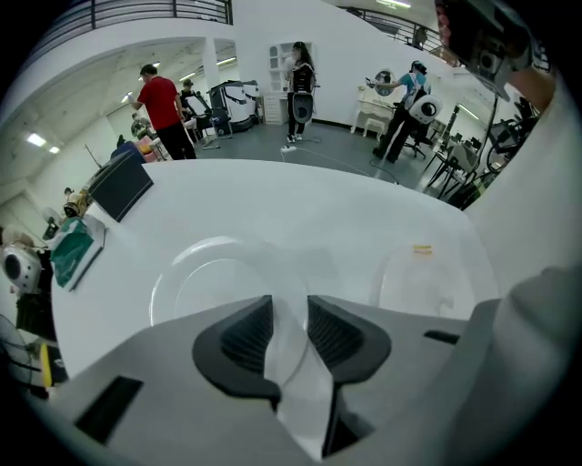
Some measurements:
- depth reading for the surface at (x=224, y=136) (metres): 2.64
- depth reading for the surface at (x=351, y=108) (metres): 2.41
- depth reading for the surface at (x=385, y=118) (metres): 2.06
